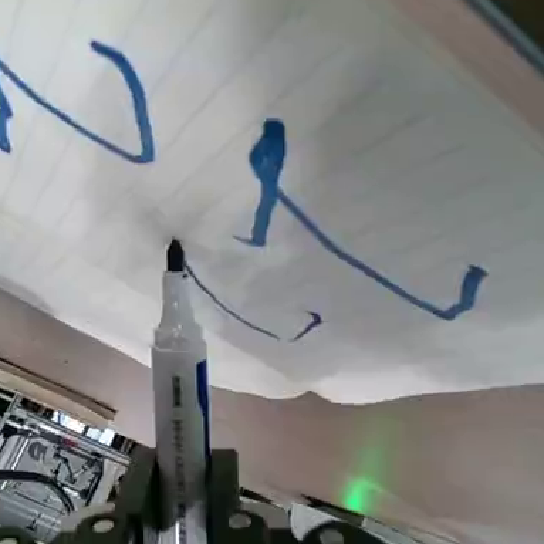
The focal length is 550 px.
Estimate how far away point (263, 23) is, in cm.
7.1
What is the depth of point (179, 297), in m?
0.136
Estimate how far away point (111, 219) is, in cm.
14.4
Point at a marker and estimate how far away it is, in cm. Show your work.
Position in the image: (181, 351)
Edges: (156, 430), (208, 428)
Size in the image = √((208 − 156)² + (430 − 428)²) = 52 px
Physical size ≈ 1.3 cm
Distance from the camera = focal length × physical size / size in the image = 550 × 1.3 / 52 = 13.8 cm
